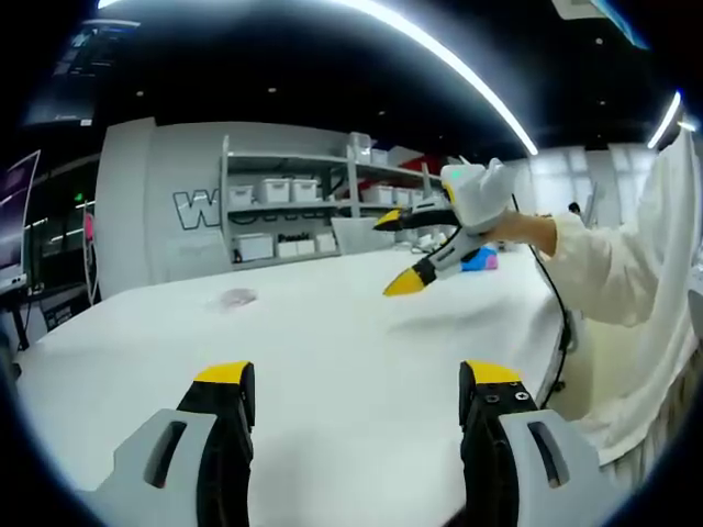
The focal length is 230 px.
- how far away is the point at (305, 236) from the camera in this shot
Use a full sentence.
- The camera is separated from the point at (305, 236) by 262.1 cm.
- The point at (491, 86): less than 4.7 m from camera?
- yes
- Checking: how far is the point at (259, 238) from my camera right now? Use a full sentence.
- The point at (259, 238) sits 226.2 cm from the camera.
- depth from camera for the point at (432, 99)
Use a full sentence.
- The point at (432, 99) is at a depth of 274.1 cm.
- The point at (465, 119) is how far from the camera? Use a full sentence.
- The range from the camera to the point at (465, 119) is 321.9 cm.
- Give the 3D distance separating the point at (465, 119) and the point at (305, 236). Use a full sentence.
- From the point at (465, 119) to the point at (305, 236) it is 342.8 cm.
